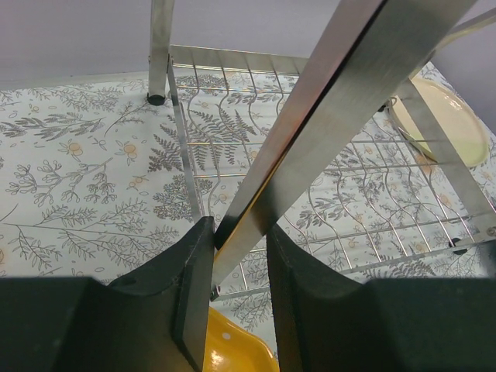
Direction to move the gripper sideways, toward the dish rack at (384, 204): right.
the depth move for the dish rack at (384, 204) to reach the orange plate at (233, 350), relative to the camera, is closer
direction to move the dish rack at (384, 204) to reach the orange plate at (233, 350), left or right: left
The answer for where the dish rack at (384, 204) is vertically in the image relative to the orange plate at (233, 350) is up.
